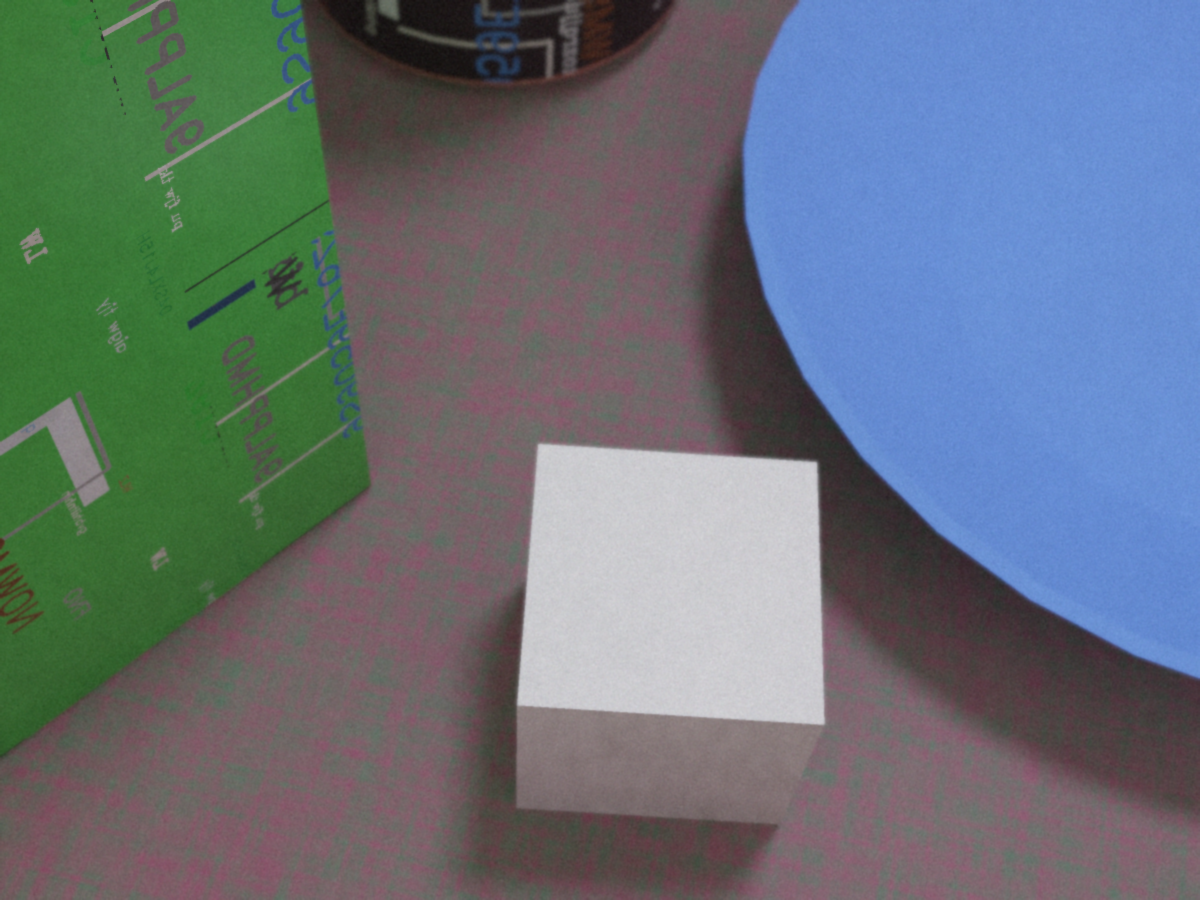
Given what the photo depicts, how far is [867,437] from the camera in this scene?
0.23 m

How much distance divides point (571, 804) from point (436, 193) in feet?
0.37

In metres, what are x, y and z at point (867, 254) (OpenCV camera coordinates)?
(0.044, -0.032, 0.260)

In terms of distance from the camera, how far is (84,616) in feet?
0.69

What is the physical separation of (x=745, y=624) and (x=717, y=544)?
0.038 ft

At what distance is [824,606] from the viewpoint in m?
0.24

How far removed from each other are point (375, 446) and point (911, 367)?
8.5cm

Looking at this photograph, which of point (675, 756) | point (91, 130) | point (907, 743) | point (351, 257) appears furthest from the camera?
point (351, 257)

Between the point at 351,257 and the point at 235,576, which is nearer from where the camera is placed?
the point at 235,576

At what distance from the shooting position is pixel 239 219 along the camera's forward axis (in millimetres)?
179

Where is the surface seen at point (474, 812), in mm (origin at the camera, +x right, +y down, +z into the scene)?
(-17, 50, 220)

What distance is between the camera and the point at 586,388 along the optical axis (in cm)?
25.8

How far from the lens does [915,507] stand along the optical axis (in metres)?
0.22

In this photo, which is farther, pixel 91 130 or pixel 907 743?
pixel 907 743

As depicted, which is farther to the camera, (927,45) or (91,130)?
(927,45)

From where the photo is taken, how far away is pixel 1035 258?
271 millimetres

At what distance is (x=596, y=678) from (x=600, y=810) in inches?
1.42

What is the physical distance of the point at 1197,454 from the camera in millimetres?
252

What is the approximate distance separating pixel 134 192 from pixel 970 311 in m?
0.15

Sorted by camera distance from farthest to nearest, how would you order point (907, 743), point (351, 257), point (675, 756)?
point (351, 257) > point (907, 743) > point (675, 756)

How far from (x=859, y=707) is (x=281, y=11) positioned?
12.8cm

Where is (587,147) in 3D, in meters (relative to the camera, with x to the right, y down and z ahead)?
(-0.002, -0.054, 0.285)

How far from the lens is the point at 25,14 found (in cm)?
13.8
